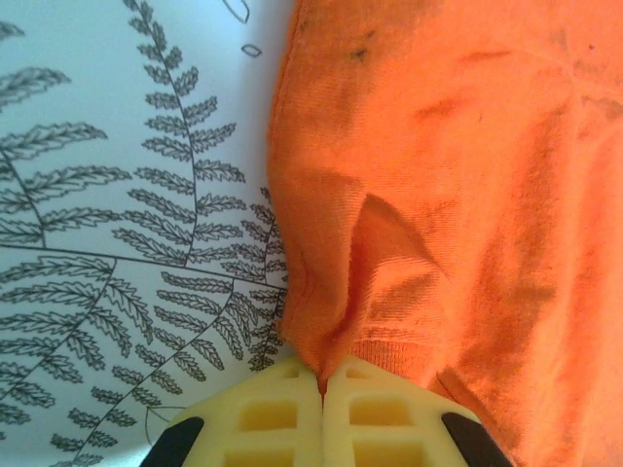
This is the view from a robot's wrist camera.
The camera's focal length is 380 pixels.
Q1. Camera distance of the surface at [61, 56], in centimetres?
A1. 6.0 centimeters

Q2. Check whether the distance from the camera to the surface at [278, 350] exceeds 5.2 centimeters. Reply YES or NO.
A2. YES

Q3. Figure out whether the surface at [57, 263] or the surface at [390, 360] is nearer the camera.
A3. the surface at [57, 263]

Q4. Find the depth of the surface at [494, 380]. Give it in centimetres.
A4. 14.5 centimeters

Q5. Estimate how far from the lens the surface at [131, 197] is. Give it in centimetres.
A5. 7.1 centimeters

Q6. Taking depth into account, what's the distance between the surface at [61, 56] and the surface at [131, 197], in centimetres?
A6. 2.5 centimeters

Q7. Compute the depth of the surface at [391, 97] in camera coordinates. Give it in centimetres.
A7. 9.8 centimeters

